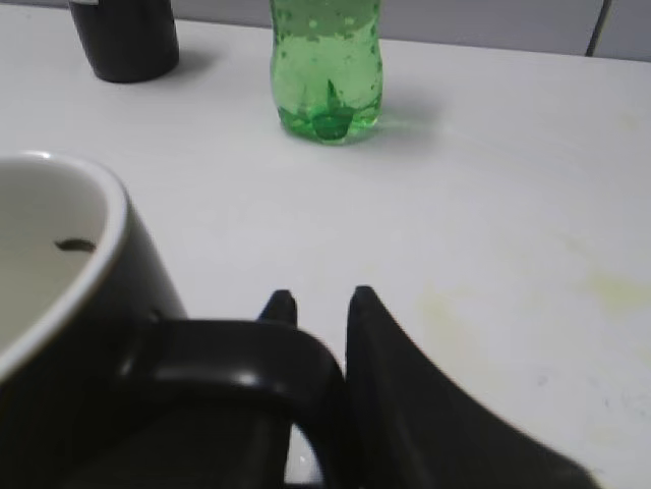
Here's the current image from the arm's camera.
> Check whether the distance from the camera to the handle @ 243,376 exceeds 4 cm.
yes
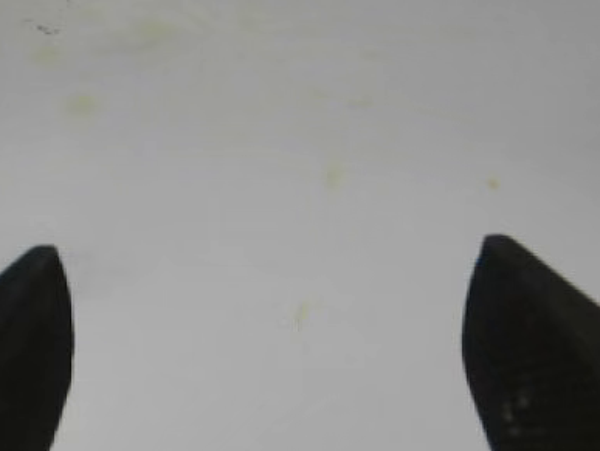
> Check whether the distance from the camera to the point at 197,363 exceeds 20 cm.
yes
